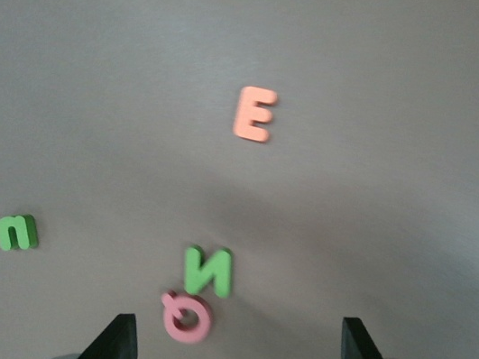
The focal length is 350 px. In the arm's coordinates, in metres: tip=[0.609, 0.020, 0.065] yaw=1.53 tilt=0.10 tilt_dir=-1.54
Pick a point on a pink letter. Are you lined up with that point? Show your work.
Pink letter: at (178, 303)
Going straight down, the gripper lands at: (257, 283)
Gap right in the image ≈ -0.053 m
Gap up in the image ≈ -0.013 m
Image right, in the arm's axes = (cos(yaw), sin(yaw)) = (cos(1.53), sin(1.53)) = (0.041, 0.999)
Image up, in the arm's axes = (-sin(yaw), cos(yaw)) = (-0.999, 0.041)
Move = gap right × image right + gap up × image up = -0.053 × (0.041, 0.999) + (-0.013) × (-0.999, 0.041) = (0.011, -0.053) m
New position = tip + move = (0.609, 0.020) + (0.011, -0.053) = (0.620, -0.033) m
Length of the move = √(0.011² + (-0.053)²) = 0.054 m
Lined up (within 0.02 m)? 0.054 ≥ 0.02, so no
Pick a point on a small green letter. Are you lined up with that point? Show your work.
Small green letter: at (15, 229)
Going straight down, the gripper lands at: (257, 283)
Gap right in the image ≈ -0.169 m
Gap up in the image ≈ 0.038 m
Image right, in the arm's axes = (cos(yaw), sin(yaw)) = (cos(1.53), sin(1.53)) = (0.041, 0.999)
Image up, in the arm's axes = (-sin(yaw), cos(yaw)) = (-0.999, 0.041)
Move = gap right × image right + gap up × image up = -0.169 × (0.041, 0.999) + 0.038 × (-0.999, 0.041) = (-0.045, -0.167) m
New position = tip + move = (0.609, 0.020) + (-0.045, -0.167) = (0.564, -0.147) m
Length of the move = √((-0.045)² + (-0.167)²) = 0.173 m
Lined up (within 0.02 m)? 0.173 ≥ 0.02, so no
